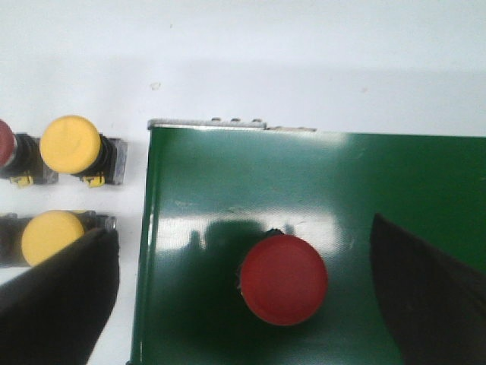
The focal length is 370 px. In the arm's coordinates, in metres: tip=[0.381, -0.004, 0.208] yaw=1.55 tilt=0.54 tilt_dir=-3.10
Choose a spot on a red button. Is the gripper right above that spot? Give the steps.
Red button: pixel (282, 279)
Where the gripper would land: (242, 265)
Gap right in the picture ≈ 0.015 m
Gap up in the picture ≈ -0.005 m
Picture right, in the arm's axes = (cos(yaw), sin(yaw)) = (cos(1.55), sin(1.55)) = (0.021, 1.000)
Picture up, in the arm's axes = (-sin(yaw), cos(yaw)) = (-1.000, 0.021)
Move = gap right × picture right + gap up × picture up = 0.015 × (0.021, 1.000) + (-0.005) × (-1.000, 0.021) = (0.005, 0.015) m
Target = tip + move = (0.381, -0.004) + (0.005, 0.015) = (0.386, 0.011) m
Distance to move = √(0.005² + 0.015²) = 0.016 m
Lined up (within 0.02 m)? 0.016 < 0.02, so yes
